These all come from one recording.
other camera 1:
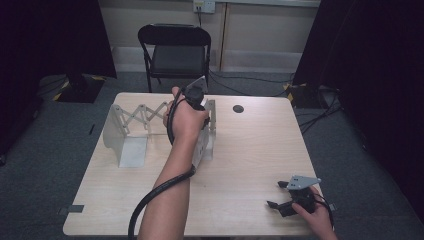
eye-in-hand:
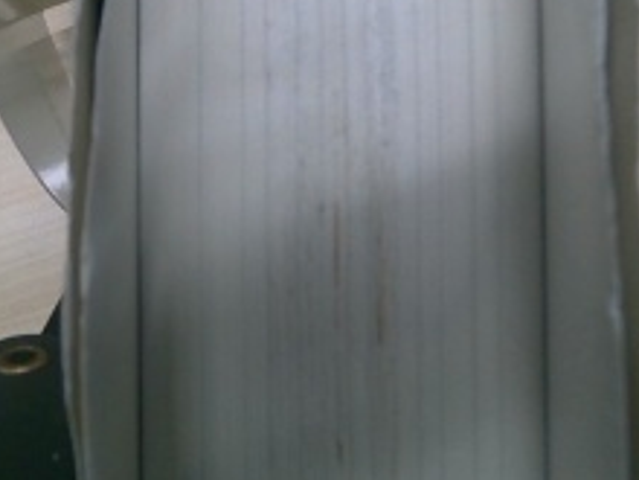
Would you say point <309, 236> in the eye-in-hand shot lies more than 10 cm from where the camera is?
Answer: No
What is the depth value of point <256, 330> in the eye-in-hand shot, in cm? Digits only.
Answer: 6.1
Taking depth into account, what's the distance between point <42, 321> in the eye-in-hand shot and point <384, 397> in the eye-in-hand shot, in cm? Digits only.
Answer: 25.0
